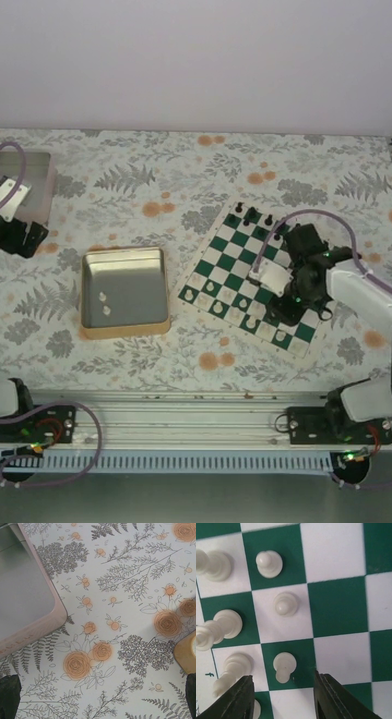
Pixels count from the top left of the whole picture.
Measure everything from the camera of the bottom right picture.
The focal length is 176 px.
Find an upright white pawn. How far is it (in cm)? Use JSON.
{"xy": [284, 666], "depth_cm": 11.5}
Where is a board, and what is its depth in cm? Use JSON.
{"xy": [338, 604], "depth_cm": 11.5}
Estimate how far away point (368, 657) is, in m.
0.12
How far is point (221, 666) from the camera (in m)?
0.13
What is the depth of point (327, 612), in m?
0.12
